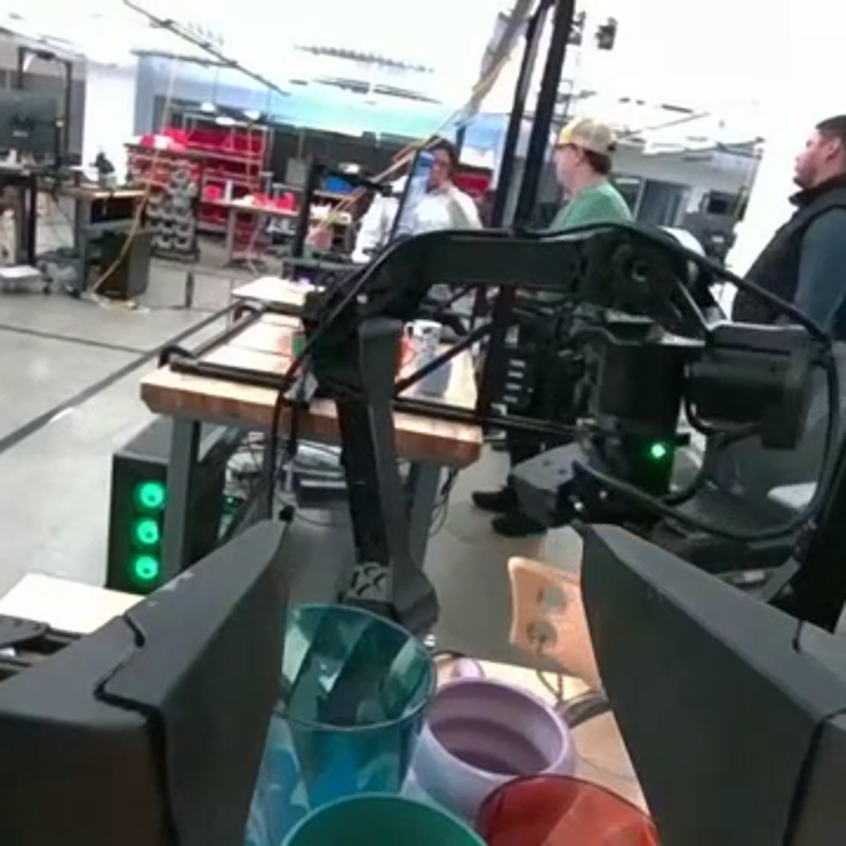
> Camera's-eye view: which sideways move, right or left, would risk hitting the purple mug at (494, 739)?
right
> To reach the purple mug at (494, 739) starting at the teal tumbler at (358, 666), which would be the wrong way to move in the image, left or right?
left
